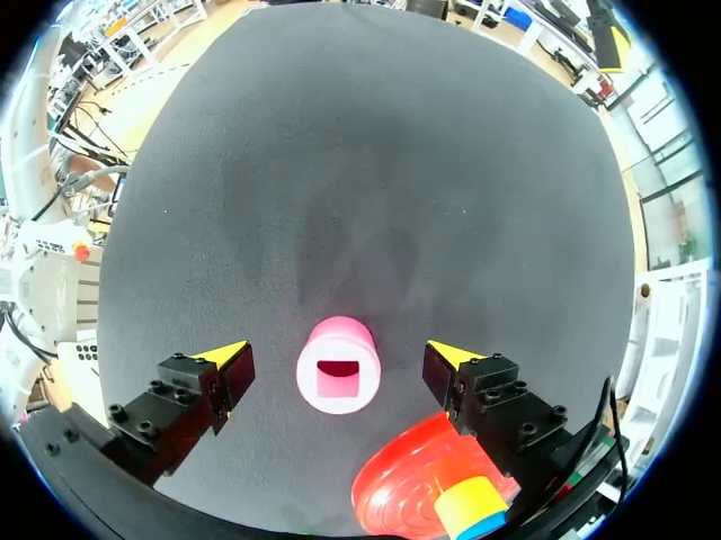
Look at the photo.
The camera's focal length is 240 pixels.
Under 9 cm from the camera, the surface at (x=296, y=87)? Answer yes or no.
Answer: No
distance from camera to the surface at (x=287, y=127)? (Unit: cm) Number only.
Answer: 15.4
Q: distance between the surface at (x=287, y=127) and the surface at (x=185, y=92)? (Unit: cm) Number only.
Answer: 16.3
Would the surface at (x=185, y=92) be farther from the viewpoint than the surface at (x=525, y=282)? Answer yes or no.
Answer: Yes
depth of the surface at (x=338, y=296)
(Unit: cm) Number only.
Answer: 13.8
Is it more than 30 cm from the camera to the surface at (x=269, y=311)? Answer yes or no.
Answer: No
